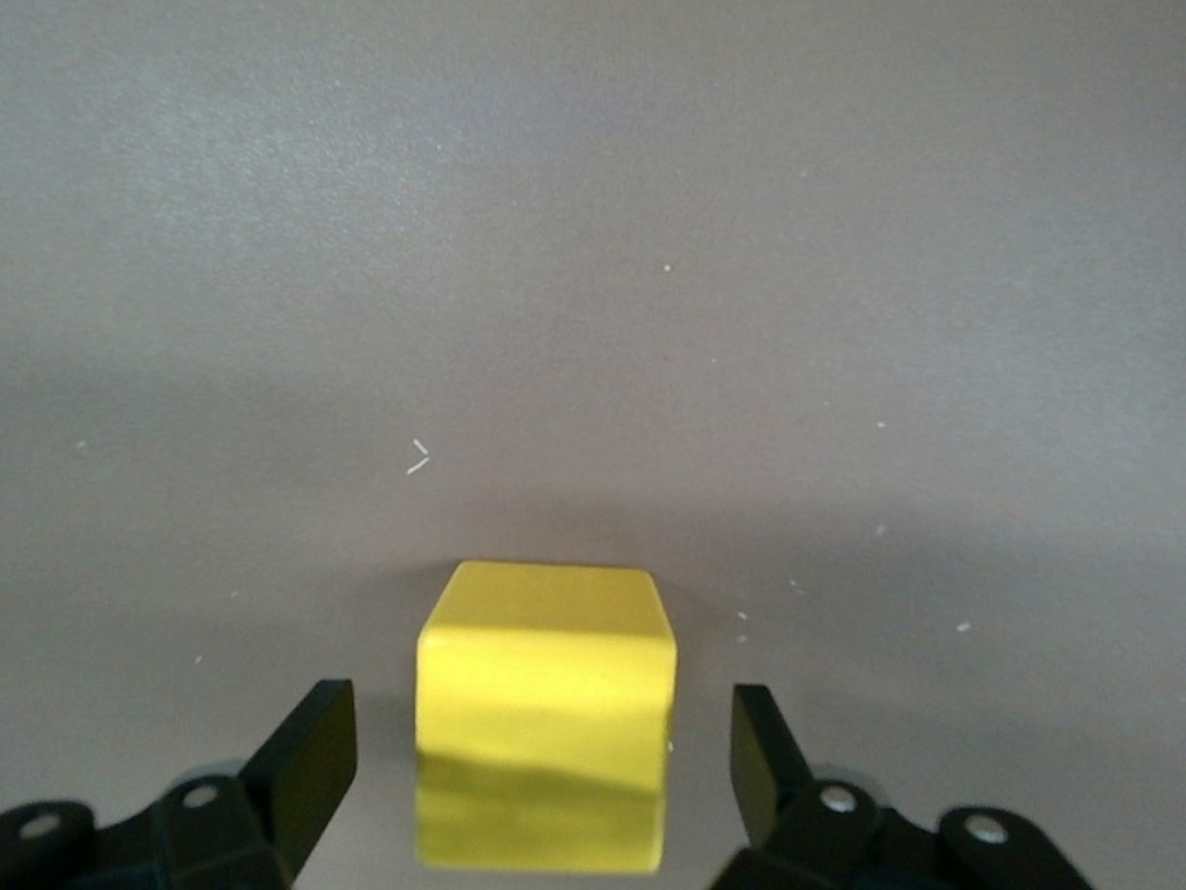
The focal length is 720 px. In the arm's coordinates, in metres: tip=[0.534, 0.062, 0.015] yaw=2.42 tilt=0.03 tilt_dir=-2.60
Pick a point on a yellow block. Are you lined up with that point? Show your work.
Yellow block: pixel (543, 731)
Spot straight below the gripper: (550, 709)
Gap right in the image ~ 0.000 m
Gap up in the image ~ 0.008 m (measured in the arm's xy plane; from this camera angle, the point appears below the landing spot)
Image right, in the arm's axes = (cos(yaw), sin(yaw)) = (cos(2.42), sin(2.42)) = (-0.751, 0.661)
Image up, in the arm's axes = (-sin(yaw), cos(yaw)) = (-0.661, -0.751)
Move = gap right * image right + gap up * image up = 0.000 * (-0.751, 0.661) + 0.008 * (-0.661, -0.751) = (-0.005, -0.006) m
Goal = tip + move = (0.534, 0.062) + (-0.005, -0.006) = (0.529, 0.056) m
Distance to move = sqrt((-0.005)**2 + (-0.006)**2) = 0.008 m
Lined up (within 0.02 m)? 0.008 < 0.02, so yes
